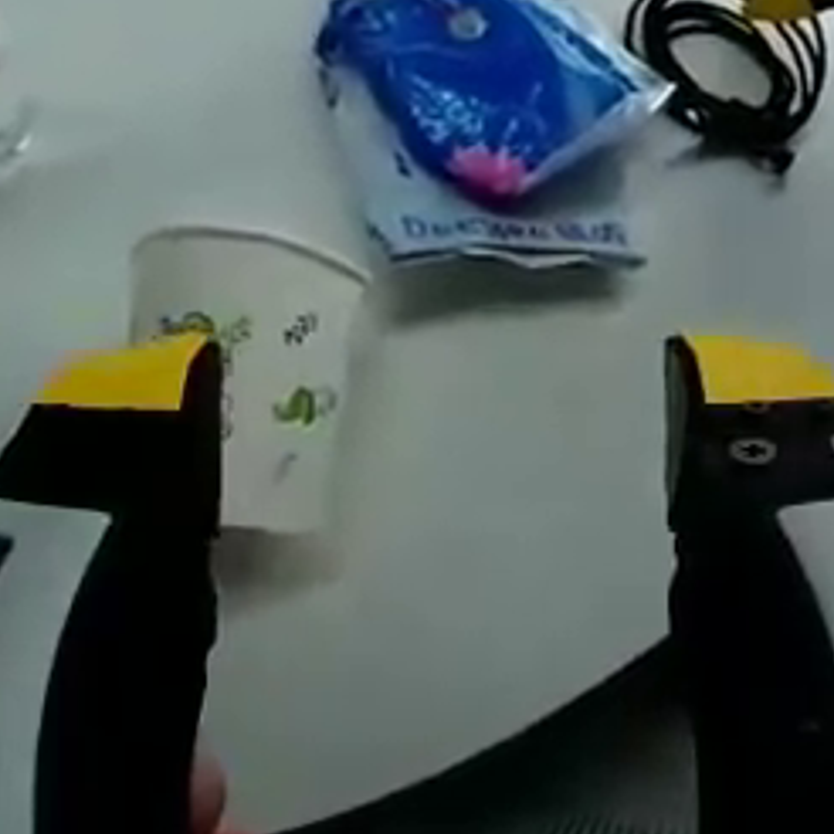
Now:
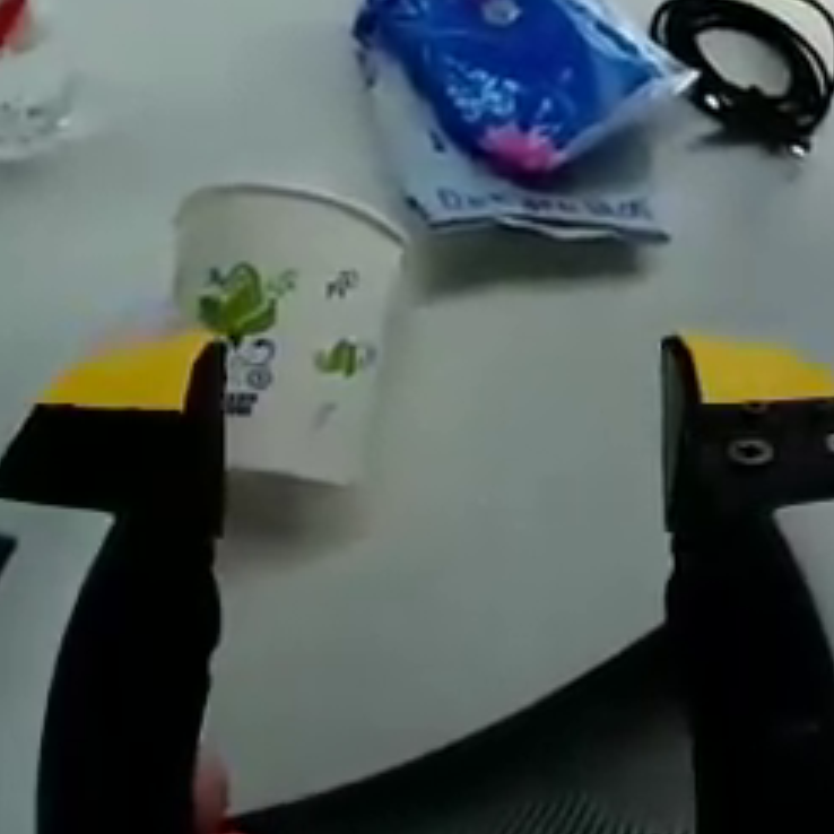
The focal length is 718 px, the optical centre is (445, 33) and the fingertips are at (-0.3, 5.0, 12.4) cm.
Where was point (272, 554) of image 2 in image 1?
[244, 595]
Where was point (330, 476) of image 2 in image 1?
[293, 527]
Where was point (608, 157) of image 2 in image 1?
[580, 178]
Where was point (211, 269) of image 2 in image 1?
[163, 318]
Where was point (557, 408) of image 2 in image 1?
[532, 441]
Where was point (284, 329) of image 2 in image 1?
[240, 380]
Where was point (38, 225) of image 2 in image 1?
out of view
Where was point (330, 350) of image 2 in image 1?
[288, 399]
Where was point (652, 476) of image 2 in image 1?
[651, 482]
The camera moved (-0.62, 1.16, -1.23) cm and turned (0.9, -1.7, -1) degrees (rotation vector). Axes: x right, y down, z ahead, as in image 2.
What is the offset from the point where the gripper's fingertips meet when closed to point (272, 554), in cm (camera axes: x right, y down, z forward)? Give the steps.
Match in image 1: (244, 595)
Lens distortion: too large to triangulate
Depth by eye ≈ 16.7 cm
Right of the camera ≈ -5.1 cm
Down from the camera ≈ 15.5 cm
Offset = (right, down, depth) − fingertips = (-5.1, 15.5, 16.7) − (-0.3, 5.0, 12.4) = (-4.8, 10.5, 4.3) cm
Would the fingertips close on that exact spot? no
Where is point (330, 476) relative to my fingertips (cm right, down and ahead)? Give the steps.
Match in image 1: (293, 527)
Lens distortion: too large to triangulate
Depth by eye ≈ 15.6 cm
Right of the camera ≈ -2.9 cm
Down from the camera ≈ 11.3 cm
Offset = (right, down, depth) − fingertips = (-2.9, 11.3, 15.6) − (-0.3, 5.0, 12.4) = (-2.6, 6.3, 3.2) cm
Would the fingertips close on that exact spot? no
